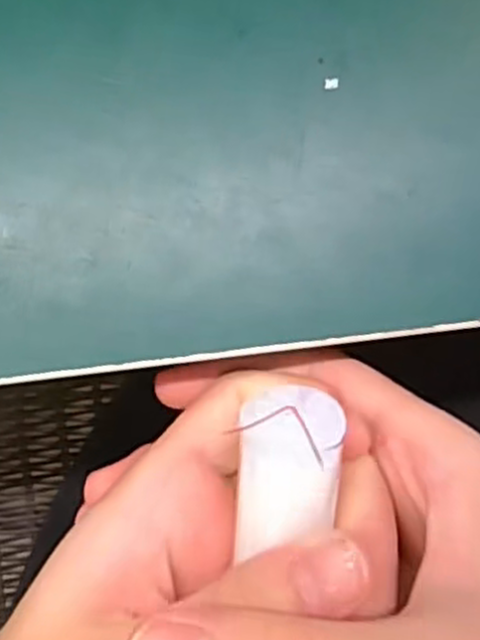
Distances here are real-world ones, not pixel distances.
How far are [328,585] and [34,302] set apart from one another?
0.281 ft

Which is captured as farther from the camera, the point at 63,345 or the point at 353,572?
the point at 63,345

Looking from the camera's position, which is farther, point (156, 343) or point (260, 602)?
point (156, 343)

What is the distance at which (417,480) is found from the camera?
168 mm

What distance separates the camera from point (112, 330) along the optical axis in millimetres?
171

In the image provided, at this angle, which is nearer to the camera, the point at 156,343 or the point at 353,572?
the point at 353,572

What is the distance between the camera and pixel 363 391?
185mm

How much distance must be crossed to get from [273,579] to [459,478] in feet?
0.156

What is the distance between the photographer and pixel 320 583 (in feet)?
0.462

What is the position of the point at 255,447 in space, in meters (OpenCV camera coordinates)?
(0.003, 0.026, 0.156)

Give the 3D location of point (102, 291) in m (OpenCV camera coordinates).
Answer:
(-0.032, -0.007, 0.171)

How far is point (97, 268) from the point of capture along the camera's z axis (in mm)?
171

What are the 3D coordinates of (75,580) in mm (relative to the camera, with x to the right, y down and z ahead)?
(-35, 55, 161)

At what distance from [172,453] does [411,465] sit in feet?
0.171

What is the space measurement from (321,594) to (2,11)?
0.145 meters

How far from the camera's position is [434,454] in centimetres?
16.9

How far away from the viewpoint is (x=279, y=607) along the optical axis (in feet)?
0.464

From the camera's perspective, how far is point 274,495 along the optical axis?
0.156 meters

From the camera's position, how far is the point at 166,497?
164 millimetres

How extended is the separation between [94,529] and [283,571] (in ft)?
0.143
